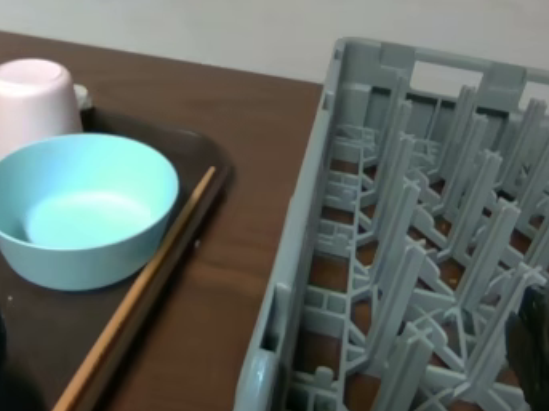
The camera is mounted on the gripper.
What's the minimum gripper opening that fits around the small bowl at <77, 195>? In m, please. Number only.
0.113
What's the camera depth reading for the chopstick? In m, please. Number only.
0.274
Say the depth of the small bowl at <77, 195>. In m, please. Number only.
0.372
